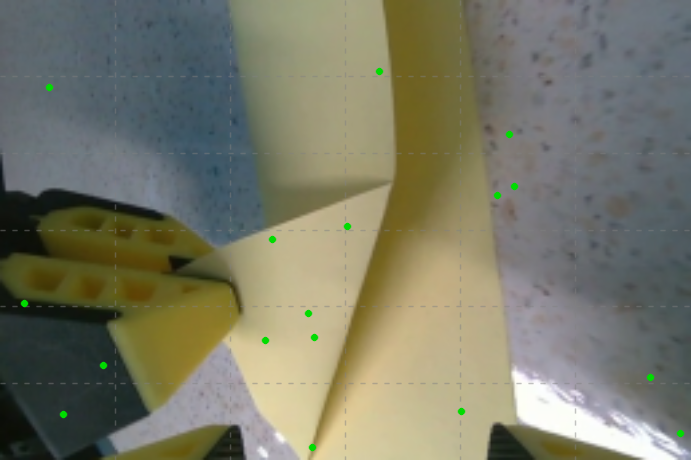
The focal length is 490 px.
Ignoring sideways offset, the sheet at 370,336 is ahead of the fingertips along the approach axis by 2.4 inches.
